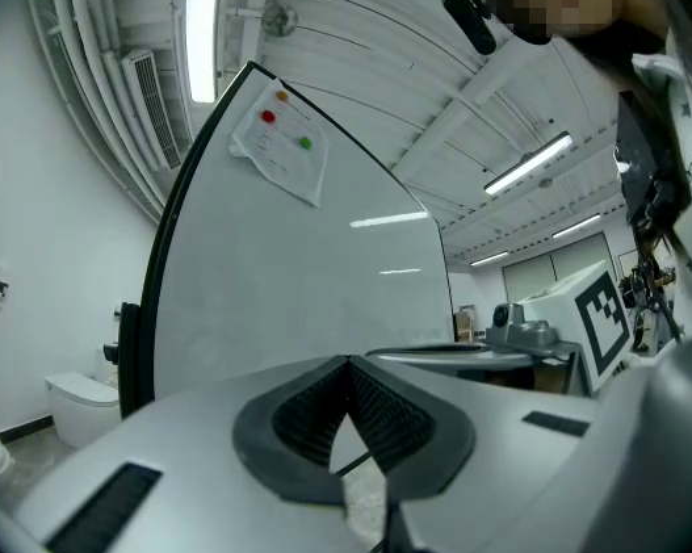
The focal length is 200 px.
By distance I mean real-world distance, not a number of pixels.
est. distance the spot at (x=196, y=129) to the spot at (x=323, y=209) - 214.1 cm
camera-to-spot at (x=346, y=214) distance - 45.5 cm
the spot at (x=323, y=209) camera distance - 40.3 cm
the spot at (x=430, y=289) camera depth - 78.0 cm
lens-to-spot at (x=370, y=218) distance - 53.4 cm
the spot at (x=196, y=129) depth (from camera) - 137.1 cm
